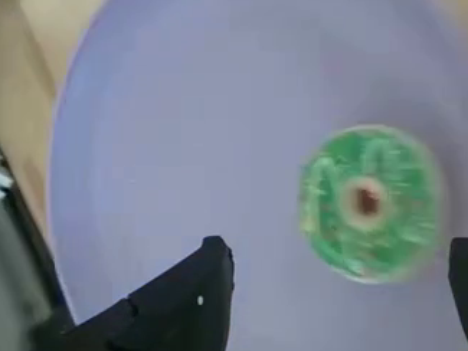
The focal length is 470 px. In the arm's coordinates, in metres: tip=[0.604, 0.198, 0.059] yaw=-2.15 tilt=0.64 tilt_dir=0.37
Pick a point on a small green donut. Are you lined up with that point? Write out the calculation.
Small green donut: at (372, 202)
Where the gripper would land, going straight down: (401, 234)
Offset right in the picture ≈ -0.010 m
Offset up in the picture ≈ 0.010 m
Picture right, in the arm's axes = (cos(yaw), sin(yaw)) = (cos(-2.15), sin(-2.15)) = (-0.547, -0.837)
Picture up, in the arm's axes = (-sin(yaw), cos(yaw)) = (0.837, -0.547)
Move = offset right × picture right + offset up × picture up = -0.010 × (-0.547, -0.837) + 0.010 × (0.837, -0.547) = (0.014, 0.003) m
New position = tip + move = (0.604, 0.198) + (0.014, 0.003) = (0.618, 0.201) m
Length of the move = √(0.014² + 0.003²) = 0.014 m
Lined up (within 0.02 m)? 0.014 < 0.02, so yes
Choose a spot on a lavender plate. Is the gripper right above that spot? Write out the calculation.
Lavender plate: at (196, 130)
Where the gripper would land, going straight down: (401, 234)
Offset right in the picture ≈ -0.090 m
Offset up in the picture ≈ 0.037 m
Picture right, in the arm's axes = (cos(yaw), sin(yaw)) = (cos(-2.15), sin(-2.15)) = (-0.547, -0.837)
Picture up, in the arm's axes = (-sin(yaw), cos(yaw)) = (0.837, -0.547)
Move = offset right × picture right + offset up × picture up = -0.090 × (-0.547, -0.837) + 0.037 × (0.837, -0.547) = (0.080, 0.055) m
New position = tip + move = (0.604, 0.198) + (0.080, 0.055) = (0.684, 0.253) m
Length of the move = √(0.080² + 0.055²) = 0.097 m
Lined up (within 0.02 m)? 0.097 ≥ 0.02, so no
